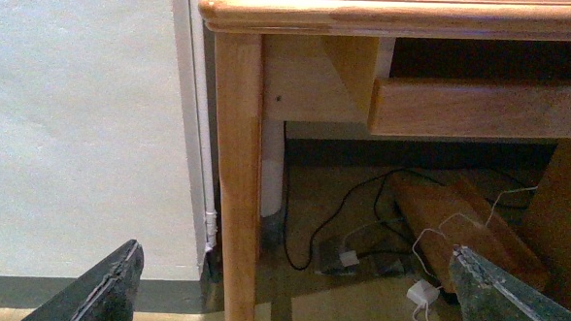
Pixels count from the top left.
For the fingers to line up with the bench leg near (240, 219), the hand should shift 31 millimetres to the left.
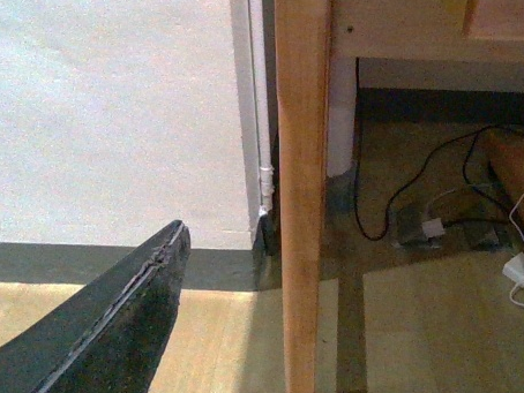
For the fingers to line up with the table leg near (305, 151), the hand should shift 30 millimetres to the left.
